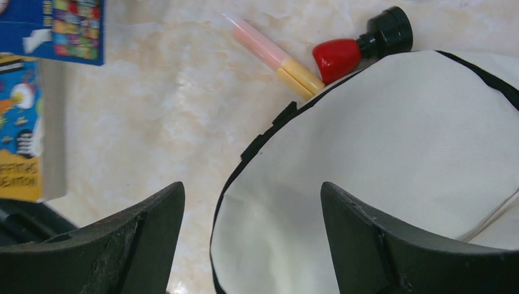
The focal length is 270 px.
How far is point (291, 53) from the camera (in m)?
0.256
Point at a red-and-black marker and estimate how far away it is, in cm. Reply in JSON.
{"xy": [358, 48], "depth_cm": 22.1}
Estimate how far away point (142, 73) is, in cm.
27.8
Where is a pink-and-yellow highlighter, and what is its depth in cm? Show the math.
Pixel: (272, 54)
Edge pixels: (264, 62), (277, 46)
Size in pixels = sqrt((277 - 264)**2 + (62 - 46)**2) = 21 px
Actual size ~ 1.9 cm
Depth = focal length * actual size / size in pixels = 270 * 1.9 / 21 = 24.4 cm
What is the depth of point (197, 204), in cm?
27.9
